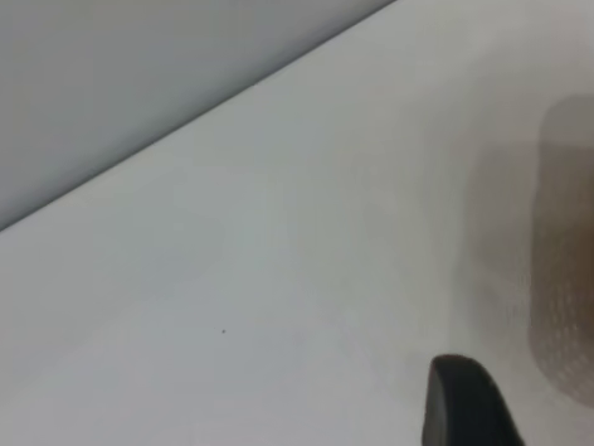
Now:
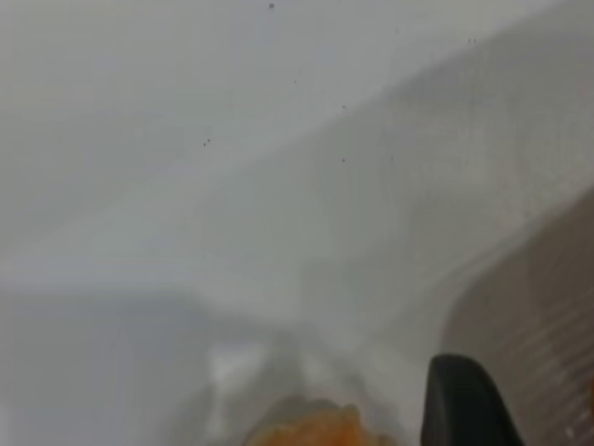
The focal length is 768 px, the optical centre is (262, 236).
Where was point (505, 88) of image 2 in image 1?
[403, 360]
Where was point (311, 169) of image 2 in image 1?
[269, 445]
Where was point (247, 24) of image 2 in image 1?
[211, 349]
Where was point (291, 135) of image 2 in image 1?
[251, 423]
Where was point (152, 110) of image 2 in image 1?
[152, 423]
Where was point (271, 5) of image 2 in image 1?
[226, 333]
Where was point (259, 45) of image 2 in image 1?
[221, 363]
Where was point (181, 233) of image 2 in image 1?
out of view
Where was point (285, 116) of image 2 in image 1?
[245, 410]
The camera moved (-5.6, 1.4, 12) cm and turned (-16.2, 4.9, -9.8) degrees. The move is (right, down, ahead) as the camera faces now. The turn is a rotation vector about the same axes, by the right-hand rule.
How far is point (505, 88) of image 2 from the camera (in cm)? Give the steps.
In image 1: (403, 360)
Lens distortion: small
With the camera's turn undone = (403, 360) rotated by (16.2, -4.9, 9.8) degrees = (331, 158)
Parallax in x = 331 - 505 = -174 px
Pixels from centre = 331 - 262 = 69 px
Depth = (focal length · move right - pixels from centre · move ahead) / parallax = (768 · (-5.6) - 69 · 12) / (-174) = (-4300.8 - 828) / (-174) = -5128.8 / (-174) = 29.5 cm
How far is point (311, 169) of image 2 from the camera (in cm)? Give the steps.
In image 1: (269, 445)
Lens distortion: small
With the camera's turn undone = (269, 445) rotated by (16.2, -4.9, 9.8) degrees = (188, 217)
Parallax in x = 188 - 311 = -123 px
Pixels from centre = 188 - 262 = -74 px
Depth = (focal length · move right - pixels from centre · move ahead) / parallax = (768 · (-5.6) - (-74) · 12) / (-123) = (-4300.8 - (-888)) / (-123) = -3412.8 / (-123) = 27.7 cm
